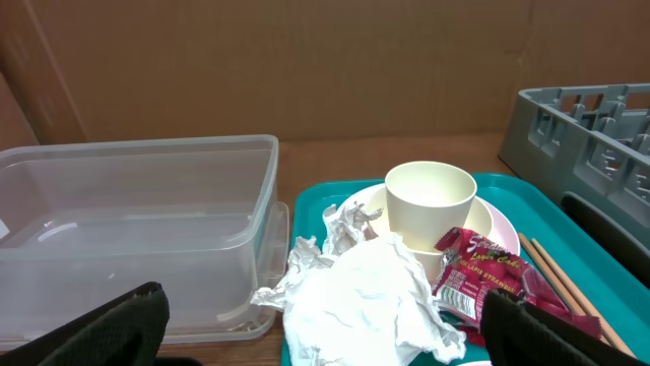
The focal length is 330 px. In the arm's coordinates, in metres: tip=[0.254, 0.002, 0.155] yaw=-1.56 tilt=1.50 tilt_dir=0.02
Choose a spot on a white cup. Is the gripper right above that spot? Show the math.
White cup: at (432, 187)
Spot straight below the gripper: below the image
Error right in the image ≈ 0.094 m
Error up in the image ≈ 0.196 m
Image right, in the arm's axes = (cos(yaw), sin(yaw)) = (cos(-1.56), sin(-1.56)) = (0.011, -1.000)
Image up, in the arm's axes = (-sin(yaw), cos(yaw)) = (1.000, 0.011)
Move = error right × image right + error up × image up = 0.094 × (0.011, -1.000) + 0.196 × (1.000, 0.011) = (0.197, -0.092) m
New position = tip + move = (0.254, 0.002) + (0.197, -0.092) = (0.451, -0.090) m
Length of the move = √(0.197² + (-0.092)²) = 0.217 m
Lined up (within 0.02 m)? 0.217 ≥ 0.02, so no
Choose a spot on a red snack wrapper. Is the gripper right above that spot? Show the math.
Red snack wrapper: at (481, 268)
Spot straight below the gripper: below the image
Error right in the image ≈ 0.119 m
Error up in the image ≈ 0.125 m
Image right, in the arm's axes = (cos(yaw), sin(yaw)) = (cos(-1.56), sin(-1.56)) = (0.011, -1.000)
Image up, in the arm's axes = (-sin(yaw), cos(yaw)) = (1.000, 0.011)
Move = error right × image right + error up × image up = 0.119 × (0.011, -1.000) + 0.125 × (1.000, 0.011) = (0.126, -0.118) m
New position = tip + move = (0.254, 0.002) + (0.126, -0.118) = (0.380, -0.116) m
Length of the move = √(0.126² + (-0.118)²) = 0.173 m
Lined up (within 0.02 m)? 0.173 ≥ 0.02, so no
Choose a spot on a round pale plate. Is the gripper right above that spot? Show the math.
Round pale plate: at (371, 196)
Spot straight below the gripper: below the image
Error right in the image ≈ 0.049 m
Error up in the image ≈ 0.274 m
Image right, in the arm's axes = (cos(yaw), sin(yaw)) = (cos(-1.56), sin(-1.56)) = (0.011, -1.000)
Image up, in the arm's axes = (-sin(yaw), cos(yaw)) = (1.000, 0.011)
Move = error right × image right + error up × image up = 0.049 × (0.011, -1.000) + 0.274 × (1.000, 0.011) = (0.275, -0.046) m
New position = tip + move = (0.254, 0.002) + (0.275, -0.046) = (0.529, -0.044) m
Length of the move = √(0.275² + (-0.046)²) = 0.279 m
Lined up (within 0.02 m)? 0.279 ≥ 0.02, so no
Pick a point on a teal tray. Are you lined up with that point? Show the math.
Teal tray: at (616, 294)
Spot straight below the gripper: below the image
Error right in the image ≈ 0.249 m
Error up in the image ≈ 0.135 m
Image right, in the arm's axes = (cos(yaw), sin(yaw)) = (cos(-1.56), sin(-1.56)) = (0.011, -1.000)
Image up, in the arm's axes = (-sin(yaw), cos(yaw)) = (1.000, 0.011)
Move = error right × image right + error up × image up = 0.249 × (0.011, -1.000) + 0.135 × (1.000, 0.011) = (0.138, -0.248) m
New position = tip + move = (0.254, 0.002) + (0.138, -0.248) = (0.392, -0.246) m
Length of the move = √(0.138² + (-0.248)²) = 0.284 m
Lined up (within 0.02 m)? 0.284 ≥ 0.02, so no
